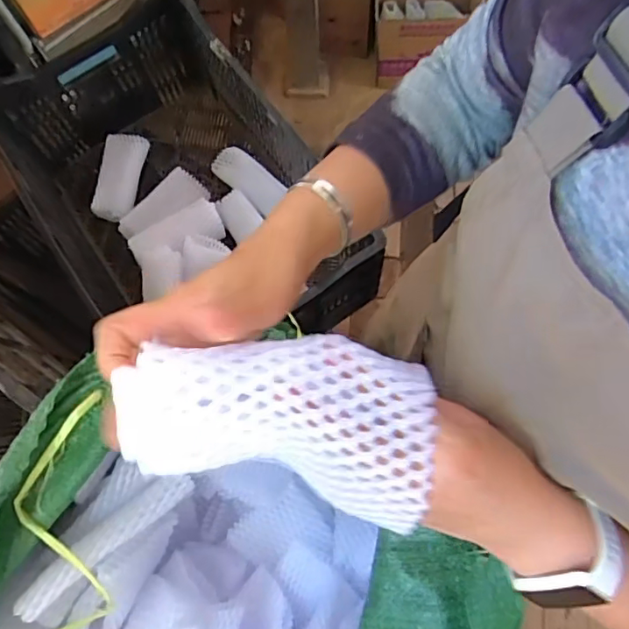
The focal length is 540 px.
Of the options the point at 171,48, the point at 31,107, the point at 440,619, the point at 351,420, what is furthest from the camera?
the point at 171,48

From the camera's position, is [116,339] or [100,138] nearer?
[116,339]

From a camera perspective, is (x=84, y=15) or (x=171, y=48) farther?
(x=84, y=15)

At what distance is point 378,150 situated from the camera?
34.8 centimetres

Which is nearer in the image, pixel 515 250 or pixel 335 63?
pixel 515 250

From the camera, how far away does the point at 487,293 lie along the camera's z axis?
0.270 metres

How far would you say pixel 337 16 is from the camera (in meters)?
1.550

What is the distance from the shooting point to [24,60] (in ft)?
4.682

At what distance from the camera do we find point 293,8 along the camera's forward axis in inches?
68.21

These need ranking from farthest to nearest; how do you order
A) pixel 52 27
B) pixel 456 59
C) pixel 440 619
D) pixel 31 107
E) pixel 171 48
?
pixel 52 27 → pixel 171 48 → pixel 31 107 → pixel 440 619 → pixel 456 59

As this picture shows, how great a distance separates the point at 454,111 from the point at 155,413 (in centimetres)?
27.0

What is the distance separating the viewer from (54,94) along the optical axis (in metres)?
0.927

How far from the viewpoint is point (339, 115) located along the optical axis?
1.570 meters

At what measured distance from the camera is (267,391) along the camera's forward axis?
0.255 meters

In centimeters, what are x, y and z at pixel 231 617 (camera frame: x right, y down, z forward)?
(-7.1, 26.0, 46.4)

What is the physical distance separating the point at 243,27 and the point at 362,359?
1.689 m

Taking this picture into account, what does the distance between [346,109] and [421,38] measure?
270 mm

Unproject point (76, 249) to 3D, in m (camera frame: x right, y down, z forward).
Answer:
(-0.382, -0.105, 0.869)

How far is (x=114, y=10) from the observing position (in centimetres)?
153.8

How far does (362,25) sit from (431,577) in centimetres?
157.5

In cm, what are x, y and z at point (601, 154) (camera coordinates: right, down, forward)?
(11.9, -6.6, 22.5)

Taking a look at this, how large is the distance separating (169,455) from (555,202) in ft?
0.690

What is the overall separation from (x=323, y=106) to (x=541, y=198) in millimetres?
1453
